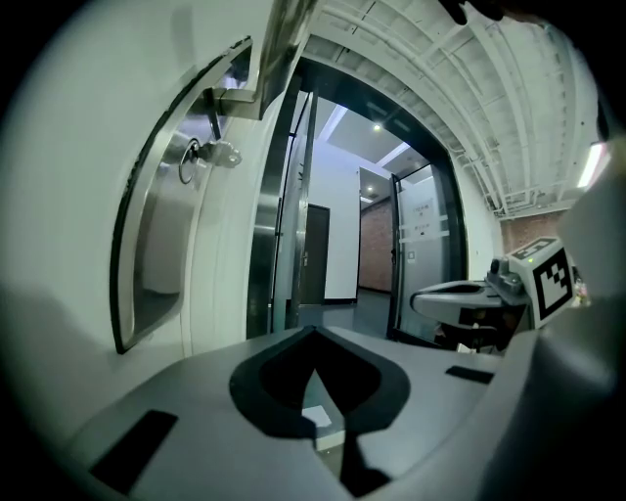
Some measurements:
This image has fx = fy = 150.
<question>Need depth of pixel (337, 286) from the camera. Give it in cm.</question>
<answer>Roughly 349.2 cm.</answer>
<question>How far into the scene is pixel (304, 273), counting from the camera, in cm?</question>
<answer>Looks like 325.7 cm.</answer>
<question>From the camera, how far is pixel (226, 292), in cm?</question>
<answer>It's roughly 15.8 cm from the lens.</answer>
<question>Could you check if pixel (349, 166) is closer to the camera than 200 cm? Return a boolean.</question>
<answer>false</answer>
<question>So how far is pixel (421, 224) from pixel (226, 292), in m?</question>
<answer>It's about 1.960 m.</answer>
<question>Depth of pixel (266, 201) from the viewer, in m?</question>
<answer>Close to 0.437 m.</answer>
